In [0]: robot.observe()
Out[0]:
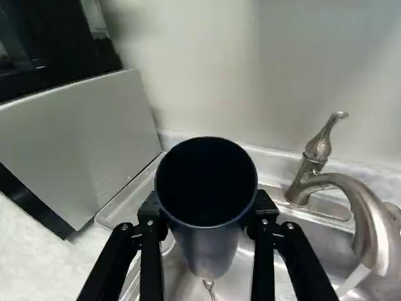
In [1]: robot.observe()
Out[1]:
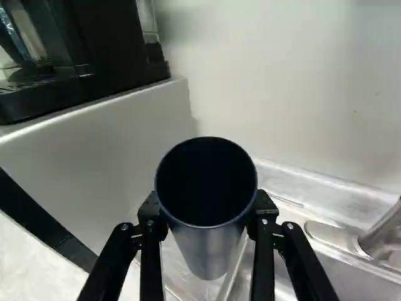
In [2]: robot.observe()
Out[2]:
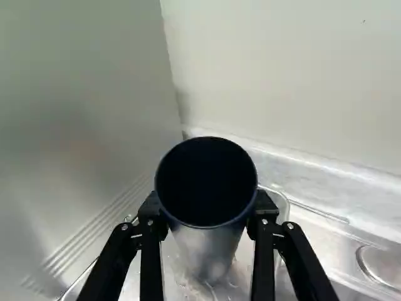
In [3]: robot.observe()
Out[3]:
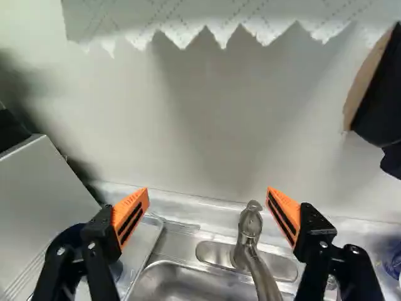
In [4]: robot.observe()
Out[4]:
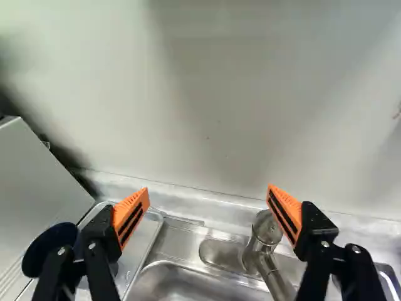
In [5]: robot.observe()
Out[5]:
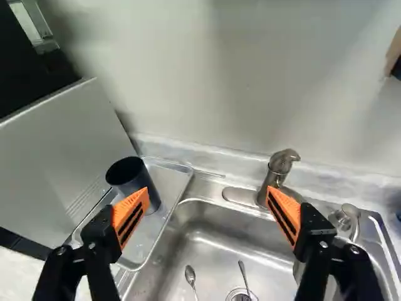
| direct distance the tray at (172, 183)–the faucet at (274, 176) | 0.332 m |
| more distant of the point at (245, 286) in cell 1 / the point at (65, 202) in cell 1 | the point at (245, 286) in cell 1 |
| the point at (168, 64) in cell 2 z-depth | 0.232 m |
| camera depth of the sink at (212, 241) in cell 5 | 0.558 m |
